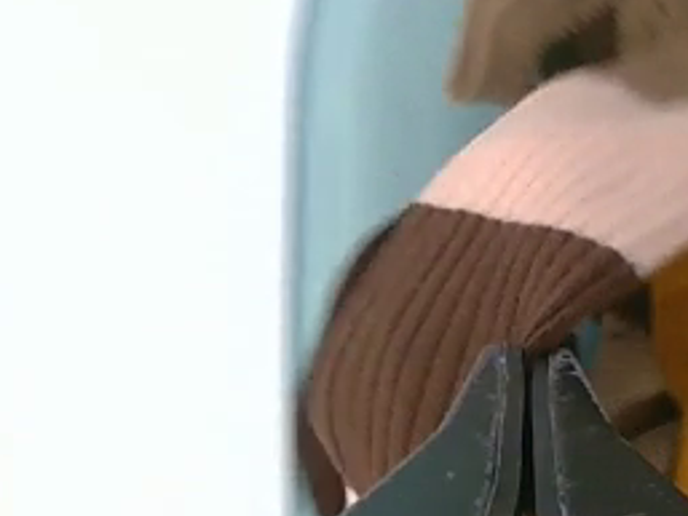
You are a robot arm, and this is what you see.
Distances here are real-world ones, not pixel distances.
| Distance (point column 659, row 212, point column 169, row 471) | 9.3 in |
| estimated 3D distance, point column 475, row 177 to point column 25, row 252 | 9.9 in |
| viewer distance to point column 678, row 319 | 7.5 in |
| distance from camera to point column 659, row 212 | 6.1 in |
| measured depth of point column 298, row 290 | 9.2 in |
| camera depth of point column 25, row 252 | 15.4 in |
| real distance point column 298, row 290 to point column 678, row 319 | 3.3 in |
